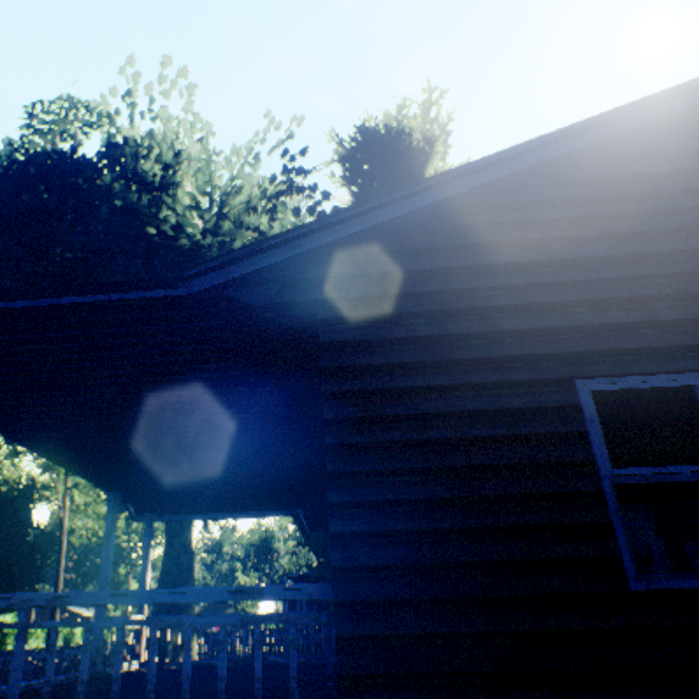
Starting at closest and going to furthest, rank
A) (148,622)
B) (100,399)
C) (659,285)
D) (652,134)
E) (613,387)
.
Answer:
(148,622) → (613,387) → (659,285) → (652,134) → (100,399)

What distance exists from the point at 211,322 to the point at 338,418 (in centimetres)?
166

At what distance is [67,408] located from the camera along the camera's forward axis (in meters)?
7.21

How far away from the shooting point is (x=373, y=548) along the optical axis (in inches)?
169

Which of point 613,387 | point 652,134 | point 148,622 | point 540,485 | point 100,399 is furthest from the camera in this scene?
point 100,399

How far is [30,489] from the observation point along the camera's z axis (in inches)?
836

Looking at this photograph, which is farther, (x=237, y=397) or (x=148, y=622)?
(x=237, y=397)

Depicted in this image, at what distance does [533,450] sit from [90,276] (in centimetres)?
2098

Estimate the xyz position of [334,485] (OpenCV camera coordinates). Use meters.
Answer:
(-0.14, 1.08, 4.49)

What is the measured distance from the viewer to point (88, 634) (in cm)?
406

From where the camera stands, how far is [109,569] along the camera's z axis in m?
11.2

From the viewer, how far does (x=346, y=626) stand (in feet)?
13.3

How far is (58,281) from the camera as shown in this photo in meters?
21.7

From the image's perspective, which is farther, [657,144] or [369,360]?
[657,144]

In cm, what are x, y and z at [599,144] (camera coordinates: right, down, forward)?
(224, -187, 542)

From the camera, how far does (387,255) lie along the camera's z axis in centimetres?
545

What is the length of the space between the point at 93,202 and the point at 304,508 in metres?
18.8

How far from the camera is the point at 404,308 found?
5199 mm

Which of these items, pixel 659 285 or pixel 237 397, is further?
pixel 237 397

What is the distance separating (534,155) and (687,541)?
12.3m

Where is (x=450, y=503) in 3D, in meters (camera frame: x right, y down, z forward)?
(0.75, 1.18, 4.45)

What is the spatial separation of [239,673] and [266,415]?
576 centimetres

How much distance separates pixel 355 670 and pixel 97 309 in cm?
355
